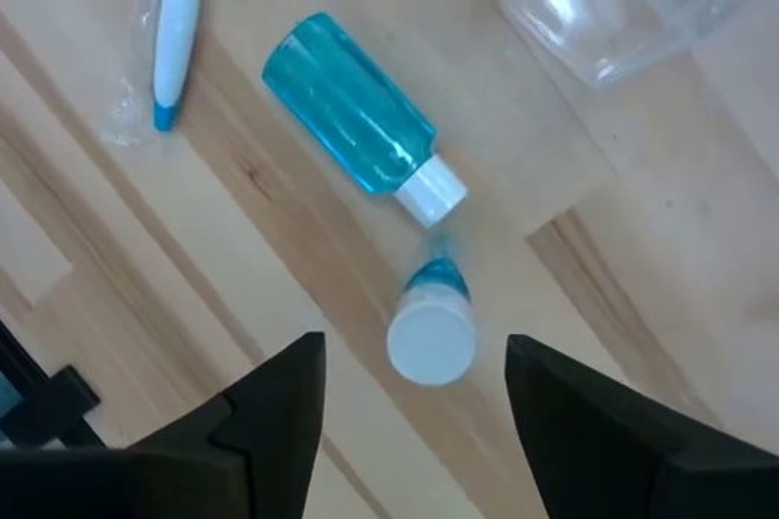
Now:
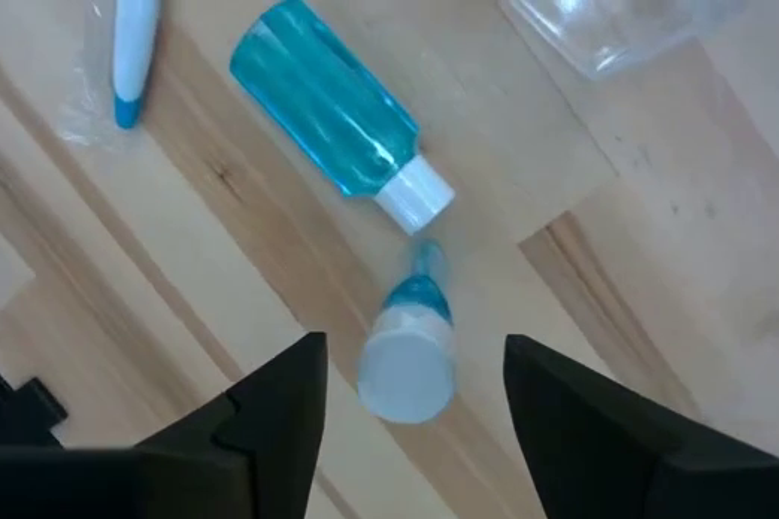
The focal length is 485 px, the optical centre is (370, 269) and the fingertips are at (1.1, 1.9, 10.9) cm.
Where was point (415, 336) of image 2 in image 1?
[441, 308]
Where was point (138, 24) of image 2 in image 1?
[177, 36]
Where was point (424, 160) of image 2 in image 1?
[440, 159]
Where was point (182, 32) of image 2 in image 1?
[218, 43]
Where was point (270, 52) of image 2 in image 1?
[300, 63]
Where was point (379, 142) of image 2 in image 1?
[399, 144]
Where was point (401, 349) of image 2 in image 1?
[429, 319]
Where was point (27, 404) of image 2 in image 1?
[61, 392]
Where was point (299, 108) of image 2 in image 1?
[326, 113]
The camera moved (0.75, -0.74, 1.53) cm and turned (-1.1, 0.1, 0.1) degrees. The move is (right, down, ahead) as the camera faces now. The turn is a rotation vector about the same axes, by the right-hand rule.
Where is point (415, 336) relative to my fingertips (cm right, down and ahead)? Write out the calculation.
In image 1: (441, 308)
Lens distortion: small
Corrected for the turn = (441, 308) rotated by (1.1, -0.1, -0.1) degrees = (440, 299)
Disparity in y = 299 - 336 = -37 px
Pixels from centre = 299 - 269 = 30 px
Depth = (focal length · move down - pixels from centre · move ahead) / disparity = (485 · (-0.74) - 30 · 1.53) / (-37) = (-358.9 - 45.9) / (-37) = -404.8 / (-37) = 10.9 cm
Right of the camera = (x - centre x) · depth / focal length = (415 - 370) · 10.9 / 485 = 1.0 cm
Down from the camera = (y - centre y) · depth / focal length = (336 - 269) · 10.9 / 485 = 1.5 cm
Offset = (right, down, depth) - fingertips = (1.0, 1.5, 10.9) - (1.1, 1.9, 10.9) = (-0.1, -0.4, 0.0) cm
If I closed now, would that point be between the fingertips? yes
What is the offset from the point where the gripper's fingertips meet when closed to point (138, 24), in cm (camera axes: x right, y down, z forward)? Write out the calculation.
In image 1: (177, 36)
Lens distortion: small
Corrected for the turn = (177, 36) rotated by (1.1, -0.1, -0.1) degrees = (174, 25)
Disparity in x = 174 - 138 = 36 px
Pixels from centre = 174 - 370 = -196 px
Depth = (focal length · move right - pixels from centre · move ahead) / disparity = (485 · 0.75 - (-196) · 1.53) / 36 = (363.75 - (-299.88)) / 36 = 663.63 / 36 = 18.4 cm
Right of the camera = (x - centre x) · depth / focal length = (138 - 370) · 18.4 / 485 = -8.8 cm
Down from the camera = (y - centre y) · depth / focal length = (24 - 269) · 18.4 / 485 = -9.3 cm
Offset = (right, down, depth) - fingertips = (-8.8, -9.3, 18.4) - (1.1, 1.9, 10.9) = (-9.9, -11.2, 7.5) cm
If I closed now, would that point be between the fingertips? no
